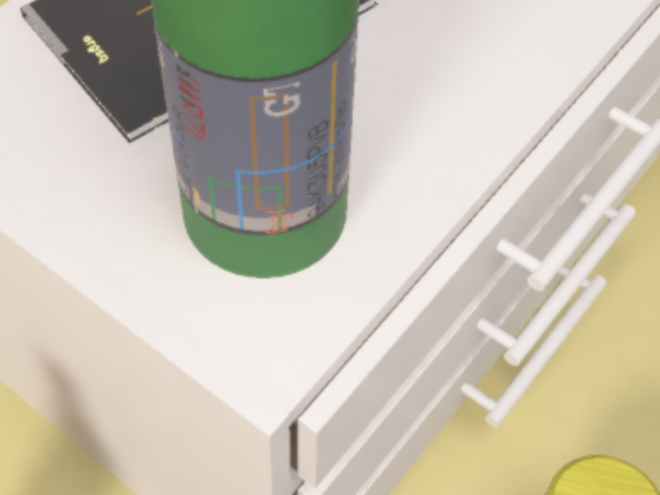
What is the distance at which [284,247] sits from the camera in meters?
0.569

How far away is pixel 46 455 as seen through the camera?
84.2 cm

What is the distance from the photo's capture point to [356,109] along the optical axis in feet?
2.141

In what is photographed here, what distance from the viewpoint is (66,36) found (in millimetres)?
667

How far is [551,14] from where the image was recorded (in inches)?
27.43

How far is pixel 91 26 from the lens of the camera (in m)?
0.672

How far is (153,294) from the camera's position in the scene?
1.914ft
